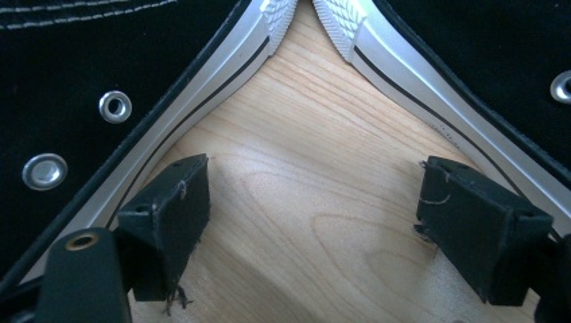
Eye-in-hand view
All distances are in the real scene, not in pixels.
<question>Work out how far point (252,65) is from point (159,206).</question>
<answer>Approx. 8.4 cm.</answer>
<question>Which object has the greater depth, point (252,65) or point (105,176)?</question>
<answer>Point (252,65).</answer>
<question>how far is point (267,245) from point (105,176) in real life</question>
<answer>Approx. 5.3 cm.</answer>
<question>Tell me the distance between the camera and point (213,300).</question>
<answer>Approx. 9.1 cm.</answer>
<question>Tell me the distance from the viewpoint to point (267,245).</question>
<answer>Approx. 9.9 cm.</answer>
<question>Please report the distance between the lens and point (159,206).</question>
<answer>Approx. 6.2 cm.</answer>
